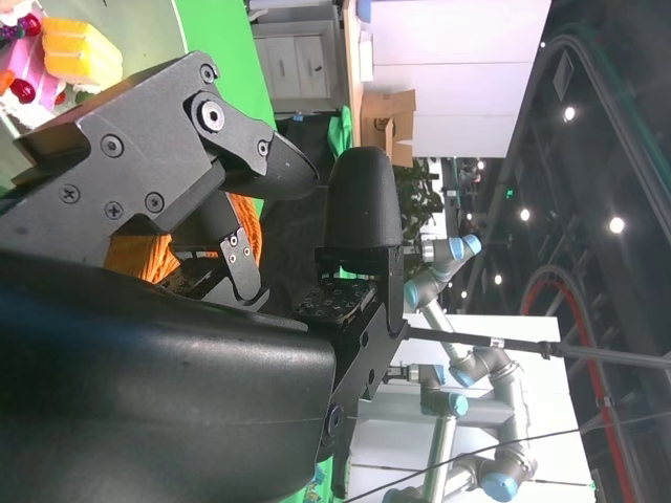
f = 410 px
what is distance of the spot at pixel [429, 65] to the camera About 2.27 m.
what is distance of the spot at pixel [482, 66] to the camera About 2.24 m.
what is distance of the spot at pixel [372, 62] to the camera About 2.22 m.
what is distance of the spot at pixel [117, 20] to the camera About 0.31 m.
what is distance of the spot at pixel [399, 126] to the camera About 2.35 m.
